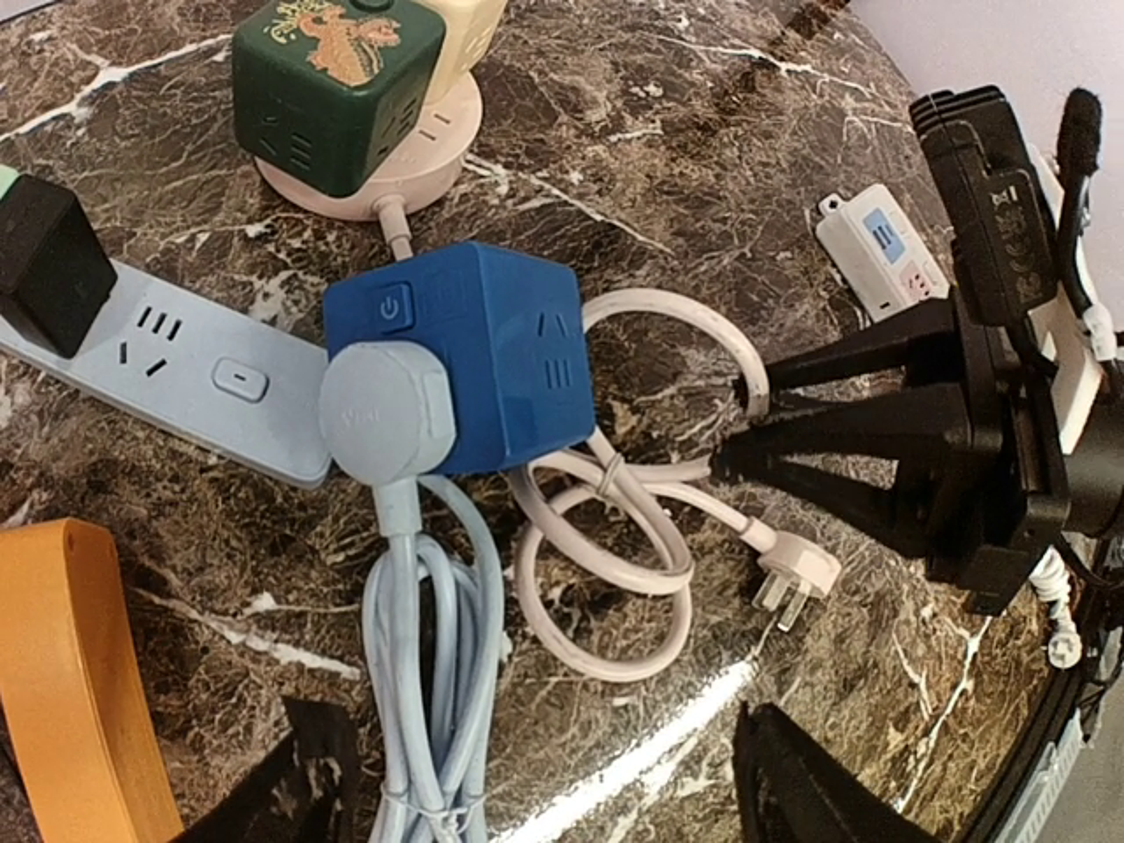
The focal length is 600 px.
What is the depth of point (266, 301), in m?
0.21
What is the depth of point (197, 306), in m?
0.18
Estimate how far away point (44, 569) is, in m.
0.12
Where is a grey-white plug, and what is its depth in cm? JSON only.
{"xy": [389, 422], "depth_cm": 14.3}
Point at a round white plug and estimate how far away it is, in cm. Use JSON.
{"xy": [424, 167], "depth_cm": 22.0}
